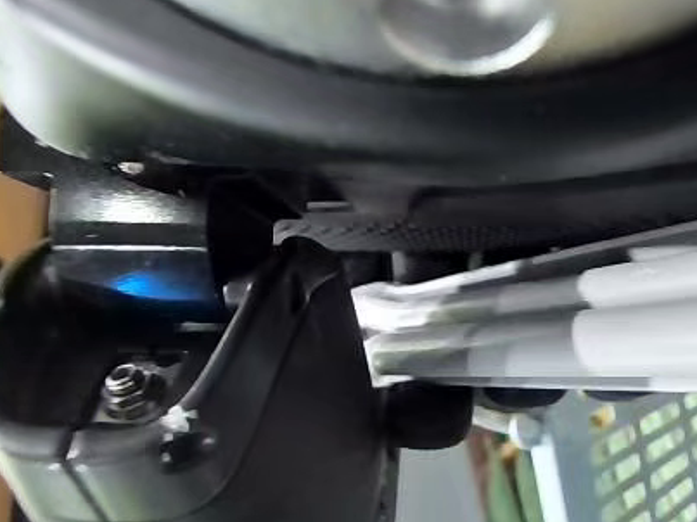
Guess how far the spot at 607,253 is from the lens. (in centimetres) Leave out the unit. 7
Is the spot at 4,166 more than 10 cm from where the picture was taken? no
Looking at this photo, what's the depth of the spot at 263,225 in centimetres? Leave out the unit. 7
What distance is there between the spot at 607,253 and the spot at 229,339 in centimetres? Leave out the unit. 5
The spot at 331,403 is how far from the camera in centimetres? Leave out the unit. 7
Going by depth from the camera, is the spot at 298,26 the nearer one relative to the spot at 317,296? yes
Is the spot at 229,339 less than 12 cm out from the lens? yes
